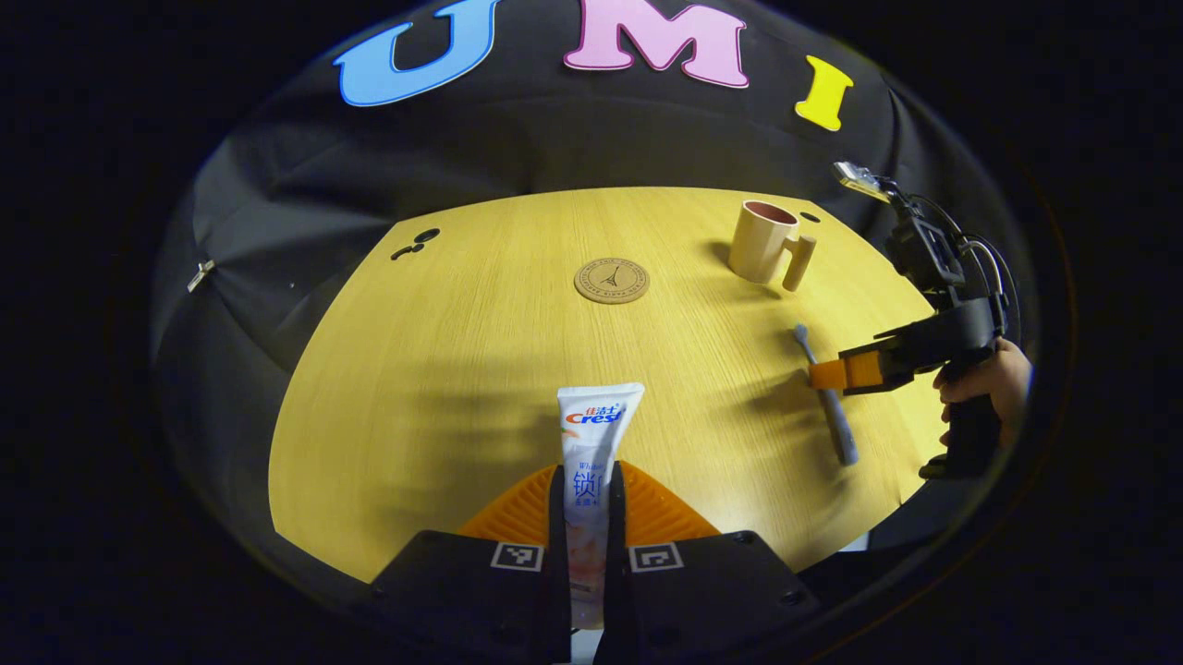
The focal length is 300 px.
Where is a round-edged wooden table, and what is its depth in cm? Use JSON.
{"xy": [444, 368], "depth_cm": 27.4}
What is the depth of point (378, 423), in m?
0.229
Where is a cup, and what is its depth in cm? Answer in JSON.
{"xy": [763, 241], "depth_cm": 29.4}
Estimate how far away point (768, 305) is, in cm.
32.4
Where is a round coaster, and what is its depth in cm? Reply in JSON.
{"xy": [611, 280], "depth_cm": 35.5}
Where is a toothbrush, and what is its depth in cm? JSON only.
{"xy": [827, 397], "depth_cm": 22.7}
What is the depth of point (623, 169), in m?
0.521
